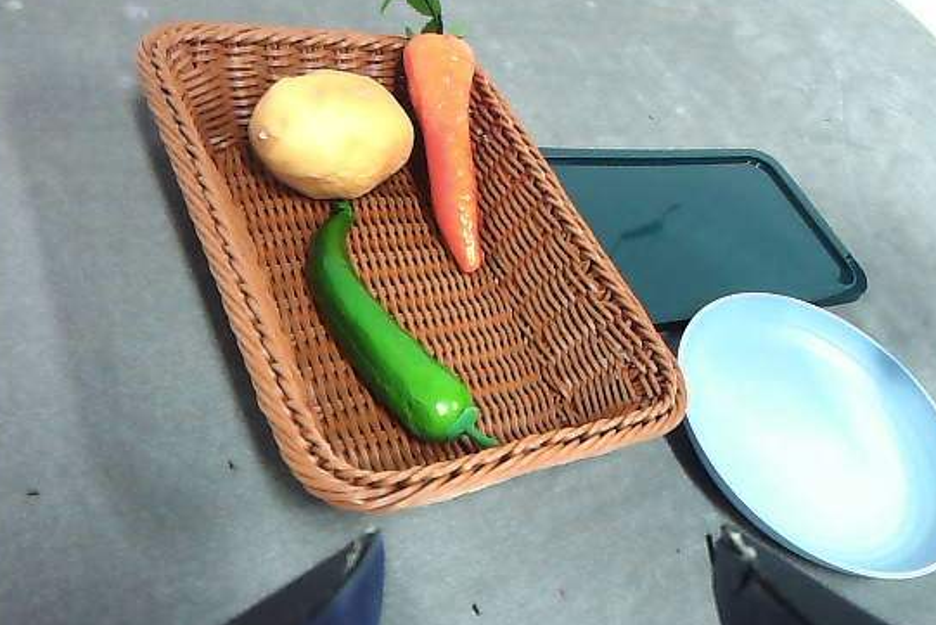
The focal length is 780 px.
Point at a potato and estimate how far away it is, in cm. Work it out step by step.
Location: (333, 134)
Endpoints: (280, 182), (378, 84)
Apparent span = sqrt((378 - 280)^2 + (182 - 84)^2) = 139 px
True span: about 7.5 cm
Depth = focal length * true span / apparent span = 780 * 7.5 / 139 = 42.1 cm
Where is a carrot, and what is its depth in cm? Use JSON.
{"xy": [447, 109], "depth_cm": 43.7}
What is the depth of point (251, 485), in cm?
33.7
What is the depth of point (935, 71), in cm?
94.4
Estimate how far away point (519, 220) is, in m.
0.442
